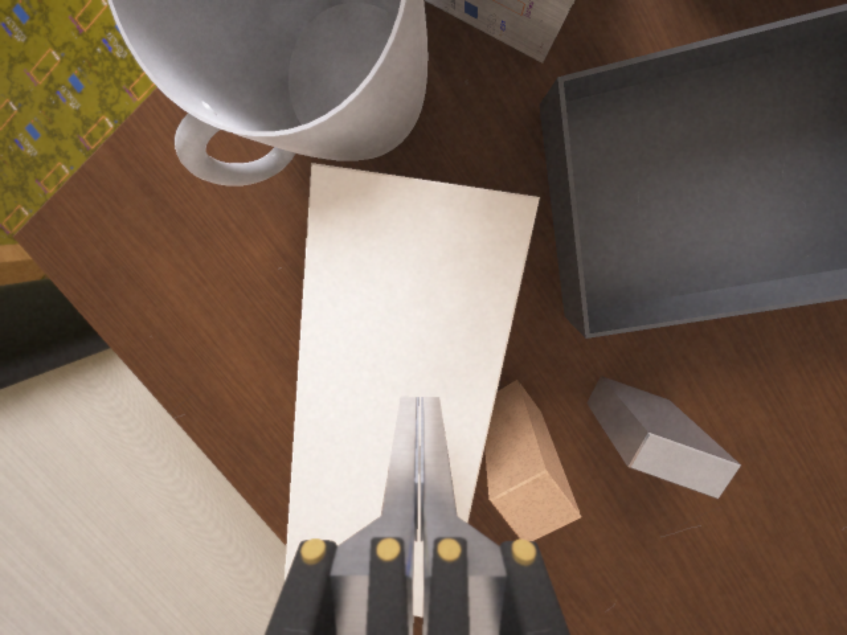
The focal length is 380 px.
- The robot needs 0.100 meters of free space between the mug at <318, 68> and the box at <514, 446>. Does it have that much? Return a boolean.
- True
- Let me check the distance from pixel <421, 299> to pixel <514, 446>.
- About 0.092 meters
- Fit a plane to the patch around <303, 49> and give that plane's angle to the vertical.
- About 90 degrees
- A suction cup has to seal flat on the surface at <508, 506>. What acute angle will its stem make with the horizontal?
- About 90 degrees
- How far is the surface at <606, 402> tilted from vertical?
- About 0 degrees
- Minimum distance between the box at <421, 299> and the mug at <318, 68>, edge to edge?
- About 0.005 meters
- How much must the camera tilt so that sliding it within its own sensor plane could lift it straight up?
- About 74 degrees
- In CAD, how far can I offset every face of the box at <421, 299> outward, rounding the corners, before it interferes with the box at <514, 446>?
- About 0.006 meters
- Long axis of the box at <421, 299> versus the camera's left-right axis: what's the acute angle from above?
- About 81 degrees
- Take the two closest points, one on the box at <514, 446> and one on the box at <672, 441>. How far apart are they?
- About 0.029 meters
